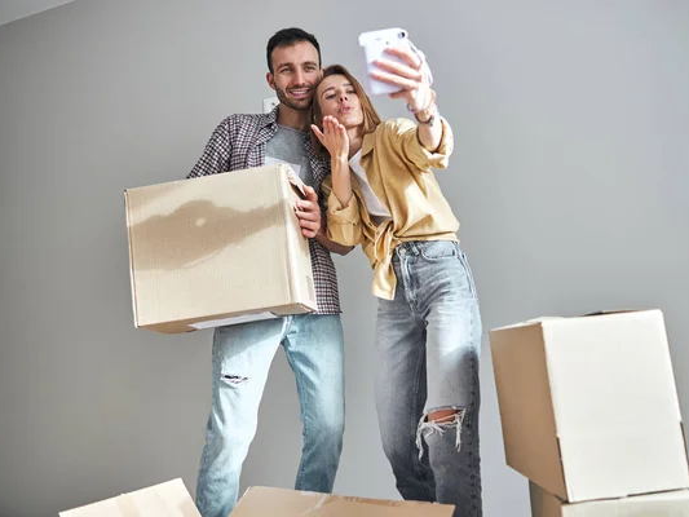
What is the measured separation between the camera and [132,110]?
6.94ft

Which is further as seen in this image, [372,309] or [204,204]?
[372,309]

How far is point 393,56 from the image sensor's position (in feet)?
3.51

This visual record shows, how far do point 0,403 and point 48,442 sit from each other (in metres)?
0.24

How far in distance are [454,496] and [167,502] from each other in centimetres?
47

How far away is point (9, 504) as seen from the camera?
2.13m

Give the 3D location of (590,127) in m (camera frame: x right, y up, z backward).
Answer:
(0.58, 0.31, -1.57)

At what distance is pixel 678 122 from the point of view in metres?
1.50

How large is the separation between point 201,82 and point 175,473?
3.79 ft

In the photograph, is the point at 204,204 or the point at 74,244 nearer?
the point at 204,204

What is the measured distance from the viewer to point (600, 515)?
0.88 meters

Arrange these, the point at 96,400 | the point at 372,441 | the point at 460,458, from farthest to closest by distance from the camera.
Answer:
the point at 96,400, the point at 372,441, the point at 460,458

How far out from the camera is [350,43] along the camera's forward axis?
1.81 metres

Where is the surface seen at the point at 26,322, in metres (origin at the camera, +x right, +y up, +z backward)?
(-1.04, -0.21, -2.18)

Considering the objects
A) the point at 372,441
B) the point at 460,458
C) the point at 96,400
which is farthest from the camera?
the point at 96,400

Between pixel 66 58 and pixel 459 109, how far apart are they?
4.53 ft

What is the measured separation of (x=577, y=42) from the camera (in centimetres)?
159

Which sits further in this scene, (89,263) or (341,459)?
(89,263)

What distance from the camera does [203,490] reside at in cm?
126

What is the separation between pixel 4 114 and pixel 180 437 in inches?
51.3

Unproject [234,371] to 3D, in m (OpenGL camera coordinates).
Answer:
(-0.21, -0.22, -1.28)

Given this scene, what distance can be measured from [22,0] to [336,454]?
1908 millimetres

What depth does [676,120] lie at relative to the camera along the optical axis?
150cm
